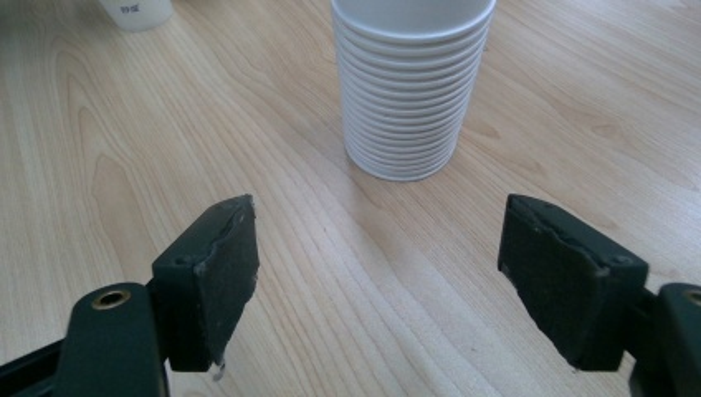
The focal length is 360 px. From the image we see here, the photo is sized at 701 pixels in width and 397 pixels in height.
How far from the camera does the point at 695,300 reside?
2.40 inches

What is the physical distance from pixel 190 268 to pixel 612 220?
21.8cm

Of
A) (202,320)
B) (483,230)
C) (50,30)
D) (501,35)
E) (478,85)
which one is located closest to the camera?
(202,320)

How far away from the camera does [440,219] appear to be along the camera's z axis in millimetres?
204

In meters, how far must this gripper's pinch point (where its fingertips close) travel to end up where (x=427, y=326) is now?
0.086

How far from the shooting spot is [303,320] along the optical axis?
0.177 metres

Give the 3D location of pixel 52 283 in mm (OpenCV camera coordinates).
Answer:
(-163, 47, 195)

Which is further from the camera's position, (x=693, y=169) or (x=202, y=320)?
(x=693, y=169)

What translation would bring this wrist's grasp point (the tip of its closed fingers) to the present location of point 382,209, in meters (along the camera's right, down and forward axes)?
(0.010, 0.000, 0.097)

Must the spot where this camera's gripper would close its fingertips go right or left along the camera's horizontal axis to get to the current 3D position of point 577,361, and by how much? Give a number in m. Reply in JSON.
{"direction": "right", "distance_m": 0.037}

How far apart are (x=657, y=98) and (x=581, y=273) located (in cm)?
25.6

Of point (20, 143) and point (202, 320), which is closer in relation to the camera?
point (202, 320)

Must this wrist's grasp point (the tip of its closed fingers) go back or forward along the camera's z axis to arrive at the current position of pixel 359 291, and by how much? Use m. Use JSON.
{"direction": "forward", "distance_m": 0.071}

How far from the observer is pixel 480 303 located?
0.176 meters

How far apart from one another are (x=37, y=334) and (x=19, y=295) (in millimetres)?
29

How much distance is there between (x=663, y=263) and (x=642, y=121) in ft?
0.342

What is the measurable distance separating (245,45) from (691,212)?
328mm

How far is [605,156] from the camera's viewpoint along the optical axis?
22.1cm

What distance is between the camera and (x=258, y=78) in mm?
280

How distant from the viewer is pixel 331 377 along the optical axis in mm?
162

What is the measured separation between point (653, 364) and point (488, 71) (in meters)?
0.247

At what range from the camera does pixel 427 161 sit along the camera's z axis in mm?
207

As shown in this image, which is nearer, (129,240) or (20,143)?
(129,240)

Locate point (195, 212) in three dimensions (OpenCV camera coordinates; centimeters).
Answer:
(-9.2, 0.9, 21.5)

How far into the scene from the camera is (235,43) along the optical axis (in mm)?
307

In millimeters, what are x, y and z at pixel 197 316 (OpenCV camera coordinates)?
(-28, 22, 67)

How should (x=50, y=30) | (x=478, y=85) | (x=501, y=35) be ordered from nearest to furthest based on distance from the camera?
(x=478, y=85), (x=501, y=35), (x=50, y=30)
